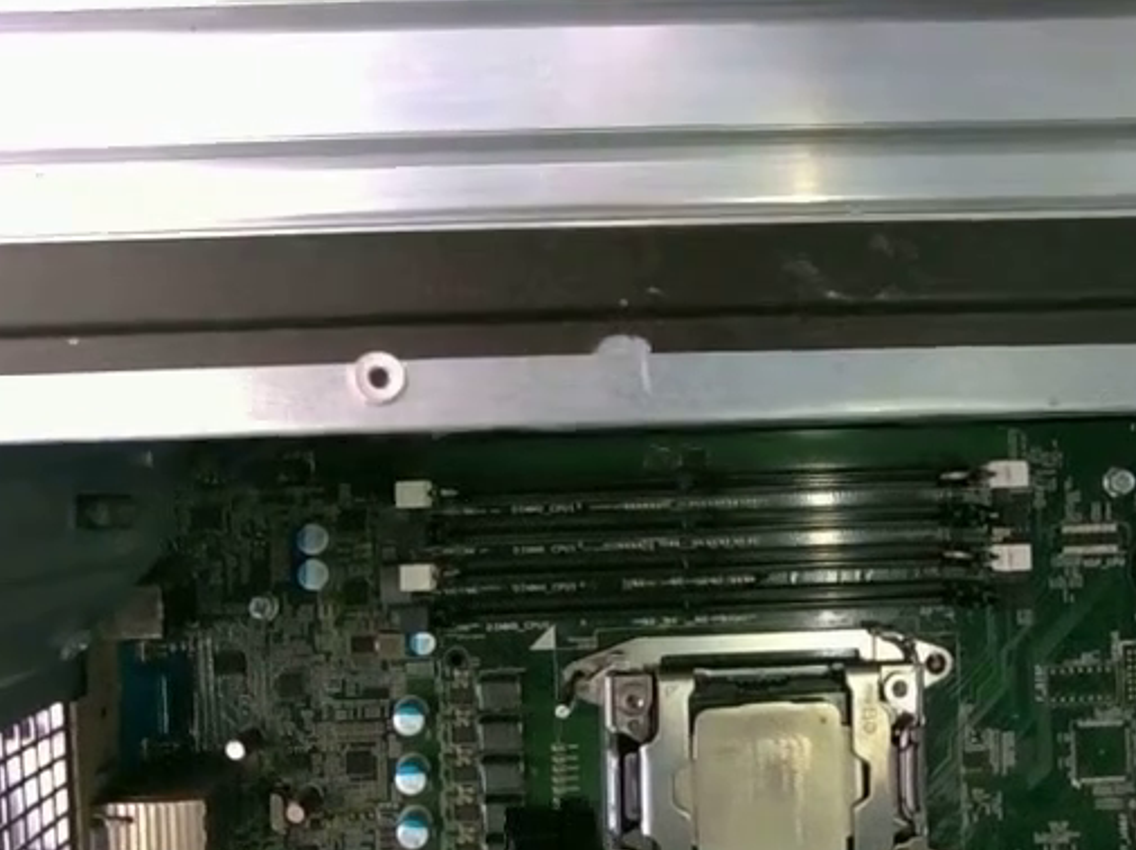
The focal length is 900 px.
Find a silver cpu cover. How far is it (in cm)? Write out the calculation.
Location: (761, 752)
Edge pixels: (605, 784), (922, 772)
Apparent size = √((922 − 605)² + (784 − 772)²) = 317 px
Actual size ≈ 8.2 cm
Distance from the camera = focal length × actual size ÷ apparent size = 900 × 8.2 ÷ 317 = 23.3 cm
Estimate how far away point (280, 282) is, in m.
0.082
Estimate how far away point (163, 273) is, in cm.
8.1
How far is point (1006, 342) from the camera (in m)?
0.084
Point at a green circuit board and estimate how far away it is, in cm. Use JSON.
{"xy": [475, 561], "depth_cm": 22.9}
